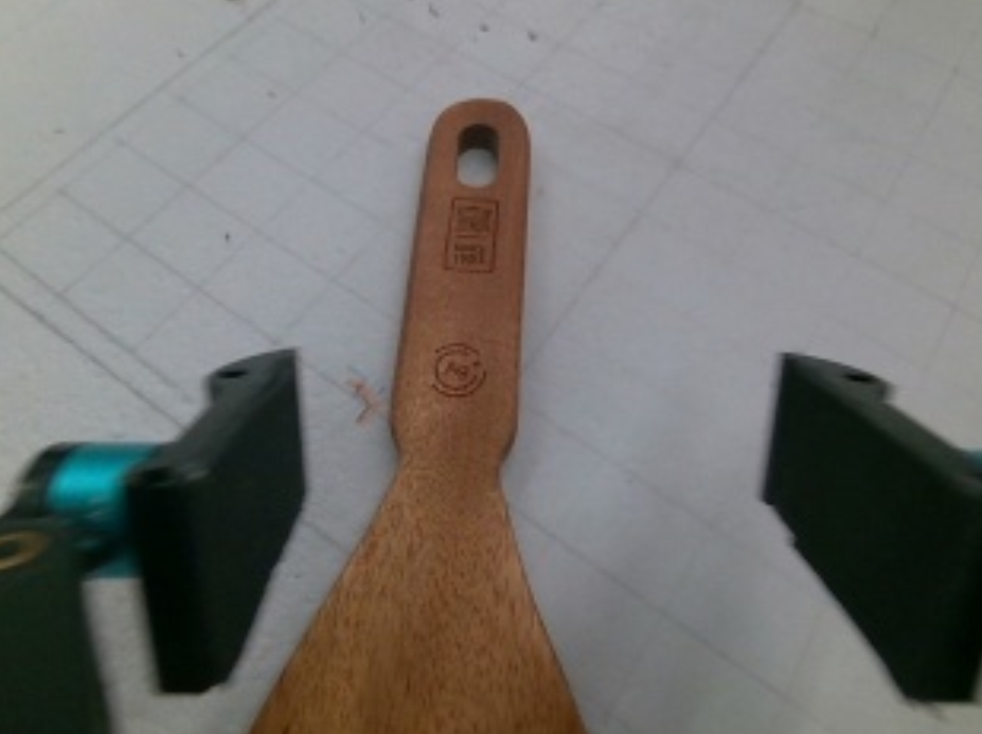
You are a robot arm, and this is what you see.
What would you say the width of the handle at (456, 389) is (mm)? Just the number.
24
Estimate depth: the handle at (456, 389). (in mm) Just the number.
136
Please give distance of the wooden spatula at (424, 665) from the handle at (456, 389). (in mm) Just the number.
50
